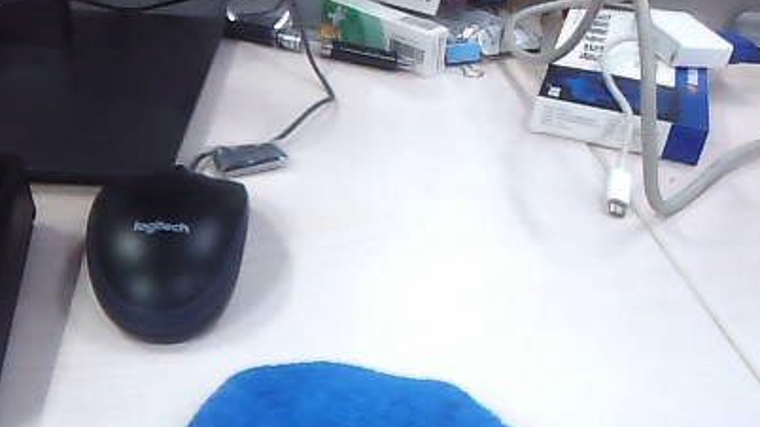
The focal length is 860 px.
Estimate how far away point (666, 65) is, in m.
0.543
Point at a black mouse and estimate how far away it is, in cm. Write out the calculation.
Position in the image: (165, 235)
Endpoints: (86, 240), (238, 268)
Size in pixels = √((238 - 86)² + (268 - 240)²) = 155 px
Actual size ≈ 5.8 cm
Distance from the camera = focal length × actual size / size in pixels = 860 × 5.8 / 155 = 32.2 cm
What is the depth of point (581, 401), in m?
0.319
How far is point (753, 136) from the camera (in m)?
0.526
